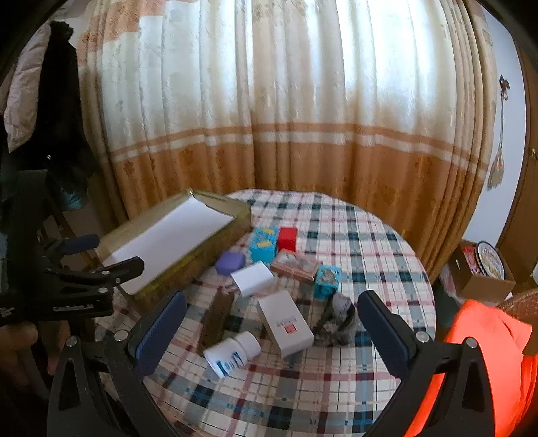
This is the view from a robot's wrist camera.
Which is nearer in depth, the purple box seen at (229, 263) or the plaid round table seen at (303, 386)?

The plaid round table is closest.

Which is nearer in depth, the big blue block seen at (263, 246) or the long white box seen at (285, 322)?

The long white box is closest.

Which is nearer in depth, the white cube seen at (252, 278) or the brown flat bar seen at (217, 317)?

The brown flat bar is closest.

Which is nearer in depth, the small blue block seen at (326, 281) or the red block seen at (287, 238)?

The small blue block is closest.

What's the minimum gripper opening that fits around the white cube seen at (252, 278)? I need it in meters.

0.053 m wide.

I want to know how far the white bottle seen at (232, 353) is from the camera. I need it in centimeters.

About 18.3 cm.

